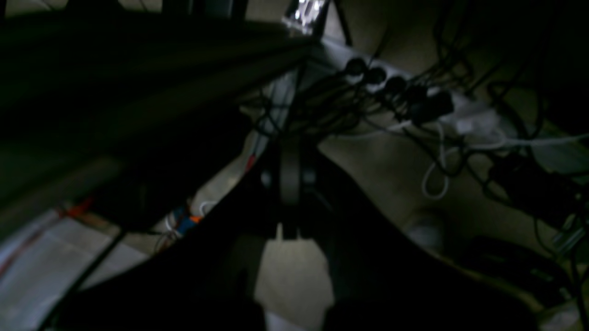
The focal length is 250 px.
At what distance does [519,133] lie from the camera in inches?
16.52

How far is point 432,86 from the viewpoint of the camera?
421 millimetres
